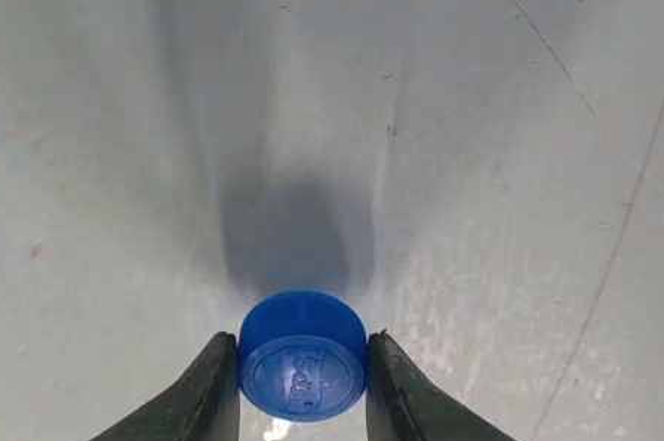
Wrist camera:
### is the small blue bottle cap over 0.01 meters wide
Yes

### Find the distance between the small blue bottle cap and the camera.
The small blue bottle cap sits 0.13 meters from the camera.

